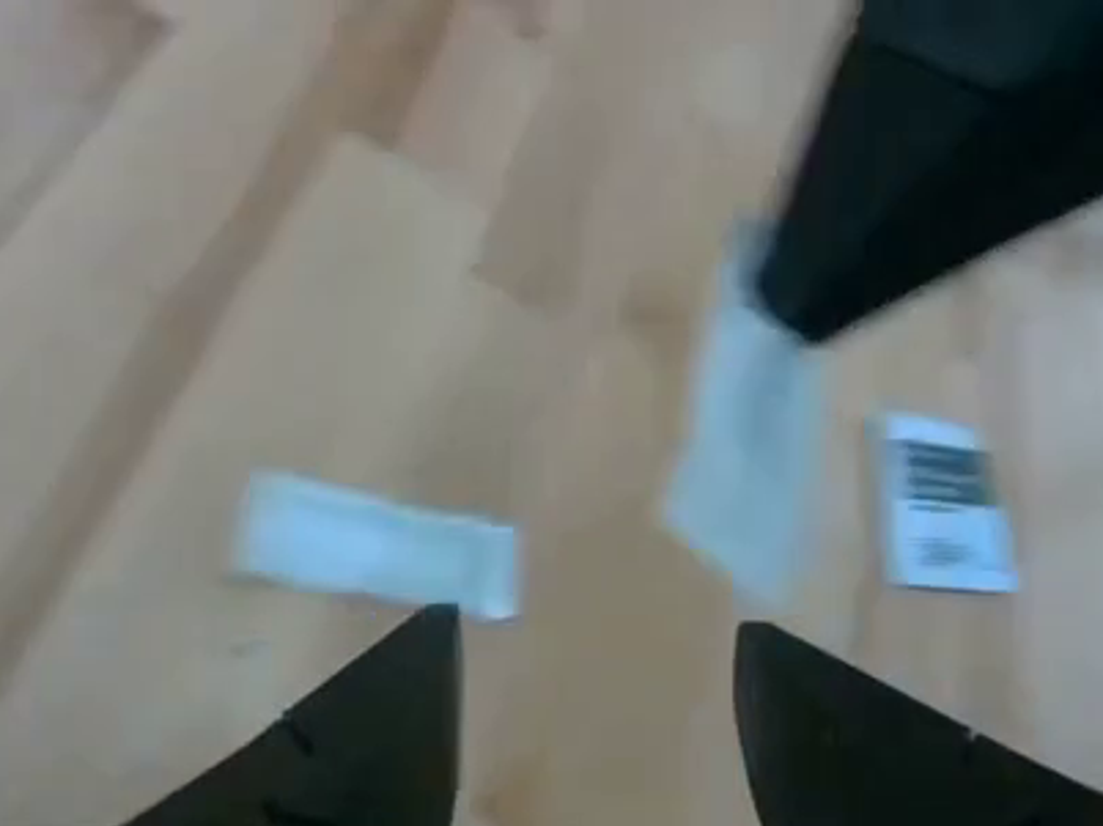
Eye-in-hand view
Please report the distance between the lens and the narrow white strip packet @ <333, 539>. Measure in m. The narrow white strip packet @ <333, 539> sits about 0.187 m away.
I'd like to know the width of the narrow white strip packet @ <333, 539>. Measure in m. 0.021 m or so.
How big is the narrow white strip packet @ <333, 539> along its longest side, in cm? Roughly 6.3 cm.
